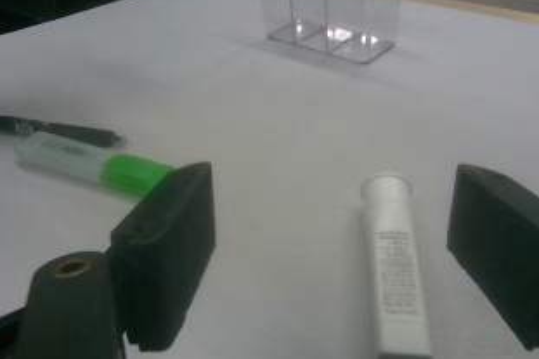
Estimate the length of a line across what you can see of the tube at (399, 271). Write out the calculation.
Real size ≈ 1.9 cm
Edge pixels: (372, 274), (418, 270)
Size in the image = √((418 - 372)² + (274 - 270)²) = 46 px
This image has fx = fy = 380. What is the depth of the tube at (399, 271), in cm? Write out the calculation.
Depth = focal length · real size / size in the image = 380 · 1.9 / 46 = 15.7 cm
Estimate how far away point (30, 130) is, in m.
0.280
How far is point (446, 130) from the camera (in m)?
0.261
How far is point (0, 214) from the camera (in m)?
0.223
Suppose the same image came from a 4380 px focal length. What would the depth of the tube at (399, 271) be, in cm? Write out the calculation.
Depth = focal length · real size / size in the image = 4380 · 1.9 / 46 = 180.9 cm
